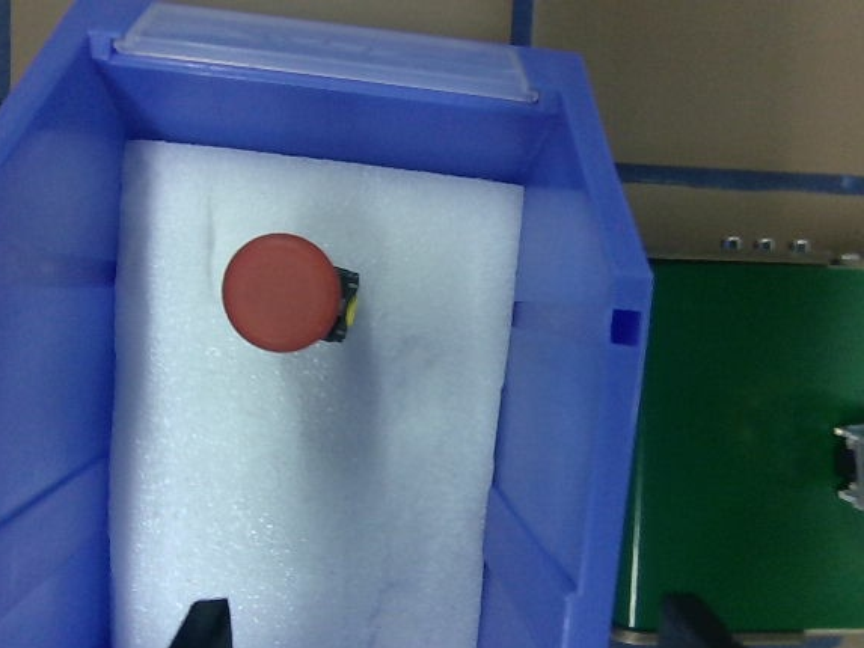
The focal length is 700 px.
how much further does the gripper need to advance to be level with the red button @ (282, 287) Approx. 7.1 cm.
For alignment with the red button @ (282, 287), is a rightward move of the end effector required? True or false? False.
